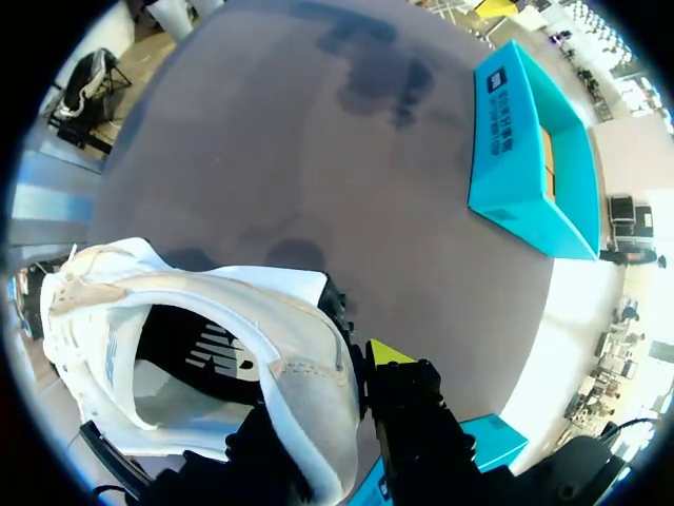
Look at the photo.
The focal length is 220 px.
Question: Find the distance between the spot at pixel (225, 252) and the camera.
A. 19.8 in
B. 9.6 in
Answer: B

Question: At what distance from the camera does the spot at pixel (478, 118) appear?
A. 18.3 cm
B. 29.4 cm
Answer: B

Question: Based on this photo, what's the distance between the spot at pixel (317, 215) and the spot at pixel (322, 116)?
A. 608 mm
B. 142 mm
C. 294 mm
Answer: B

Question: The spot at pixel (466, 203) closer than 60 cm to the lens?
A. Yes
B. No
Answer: A

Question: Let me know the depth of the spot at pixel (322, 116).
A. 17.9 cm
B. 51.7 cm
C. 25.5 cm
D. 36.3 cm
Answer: C

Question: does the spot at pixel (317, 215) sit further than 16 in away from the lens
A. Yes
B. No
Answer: B

